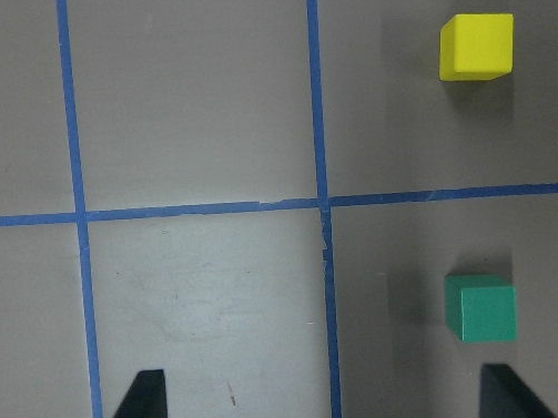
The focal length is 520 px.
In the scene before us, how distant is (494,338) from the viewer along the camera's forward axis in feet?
1.49

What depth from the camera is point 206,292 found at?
516 mm

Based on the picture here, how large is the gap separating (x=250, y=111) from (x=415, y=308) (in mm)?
251

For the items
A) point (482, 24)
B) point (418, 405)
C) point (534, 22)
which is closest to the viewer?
point (482, 24)

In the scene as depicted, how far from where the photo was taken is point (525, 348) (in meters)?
0.52

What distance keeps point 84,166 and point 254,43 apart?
20.2 centimetres

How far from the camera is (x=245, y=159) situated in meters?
0.50

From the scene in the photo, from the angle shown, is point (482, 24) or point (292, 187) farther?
point (292, 187)

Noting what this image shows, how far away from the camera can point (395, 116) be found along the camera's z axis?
19.23 inches

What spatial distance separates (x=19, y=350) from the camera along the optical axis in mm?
530

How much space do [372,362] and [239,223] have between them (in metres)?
0.19

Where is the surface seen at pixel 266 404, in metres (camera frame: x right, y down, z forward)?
(-0.012, 0.196, 0.529)

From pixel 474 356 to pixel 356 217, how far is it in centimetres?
18.3

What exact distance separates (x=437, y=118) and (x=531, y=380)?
280mm

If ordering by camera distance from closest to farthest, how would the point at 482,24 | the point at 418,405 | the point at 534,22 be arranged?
the point at 482,24 → the point at 534,22 → the point at 418,405

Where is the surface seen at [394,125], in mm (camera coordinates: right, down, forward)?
(110, -79, 490)

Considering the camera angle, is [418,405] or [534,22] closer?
[534,22]

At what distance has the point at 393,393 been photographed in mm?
525

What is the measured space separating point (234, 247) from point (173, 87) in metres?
0.17

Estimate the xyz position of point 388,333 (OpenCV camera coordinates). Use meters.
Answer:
(0.109, 0.123, 0.517)

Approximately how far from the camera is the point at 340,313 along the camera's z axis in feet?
1.69

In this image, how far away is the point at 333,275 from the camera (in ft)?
1.68

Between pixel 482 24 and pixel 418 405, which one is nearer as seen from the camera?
pixel 482 24
